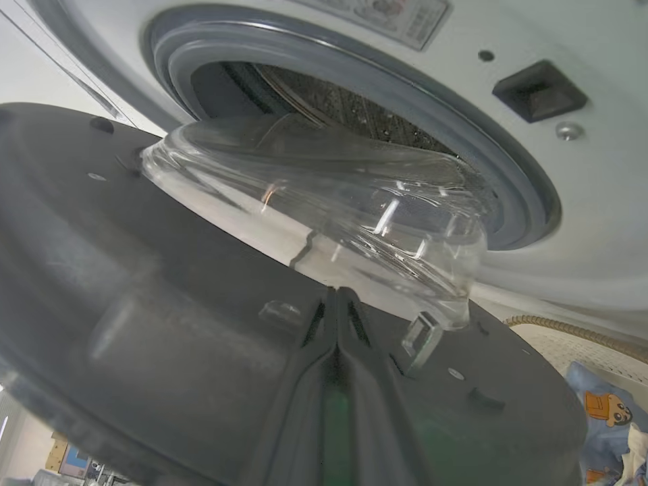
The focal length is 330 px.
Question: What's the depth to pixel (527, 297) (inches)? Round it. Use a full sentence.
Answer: Pixel (527, 297) appears at a camera distance of 14 in.

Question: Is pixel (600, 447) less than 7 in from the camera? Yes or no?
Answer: no

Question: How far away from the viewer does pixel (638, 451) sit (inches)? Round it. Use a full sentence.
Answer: The depth of pixel (638, 451) is 11 in.

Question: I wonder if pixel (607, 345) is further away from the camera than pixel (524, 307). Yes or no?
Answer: no

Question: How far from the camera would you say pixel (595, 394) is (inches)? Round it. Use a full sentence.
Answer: Measured from the camera, pixel (595, 394) is 15 in away.

